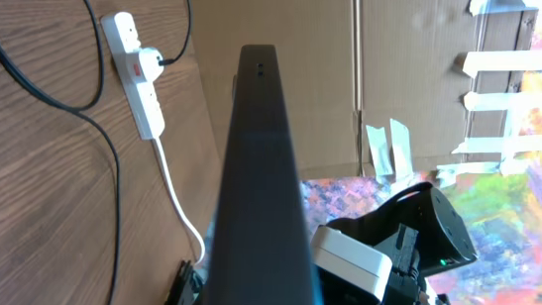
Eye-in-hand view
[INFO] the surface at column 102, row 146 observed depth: 453 millimeters.
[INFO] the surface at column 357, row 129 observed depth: 965 millimeters.
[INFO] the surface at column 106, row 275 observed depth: 437 millimeters.
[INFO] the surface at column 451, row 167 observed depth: 1005 millimeters.
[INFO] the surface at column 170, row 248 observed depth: 642 millimeters.
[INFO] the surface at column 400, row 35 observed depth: 834 millimeters.
